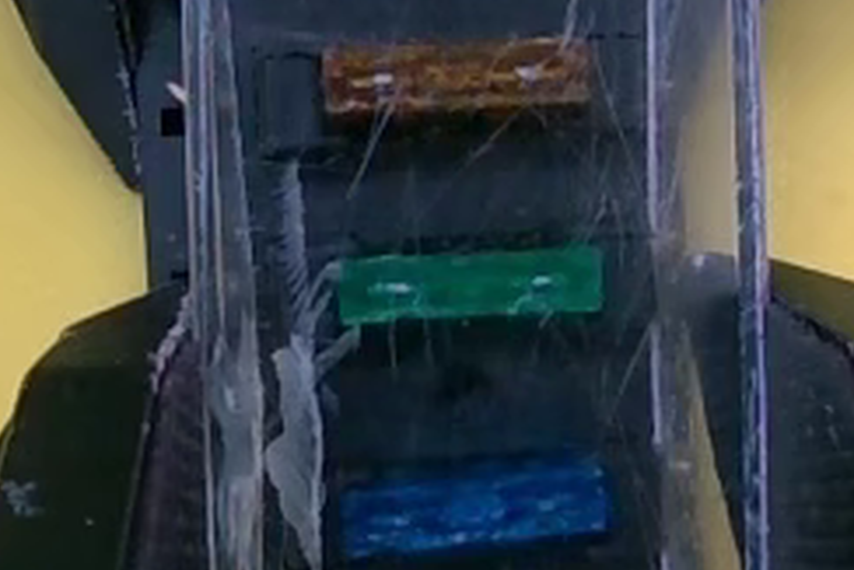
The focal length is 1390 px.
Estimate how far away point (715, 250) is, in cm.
9.4
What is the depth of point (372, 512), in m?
0.095
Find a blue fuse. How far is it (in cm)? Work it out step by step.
Pixel: (530, 498)
Edge pixels: (341, 519), (606, 492)
Size in the image = √((606 − 341)² + (519 − 492)²) = 266 px
Real size ≈ 1.8 cm
Depth = focal length × real size ÷ size in the image = 1390 × 1.8 ÷ 266 = 9.4 cm
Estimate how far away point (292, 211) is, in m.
0.097
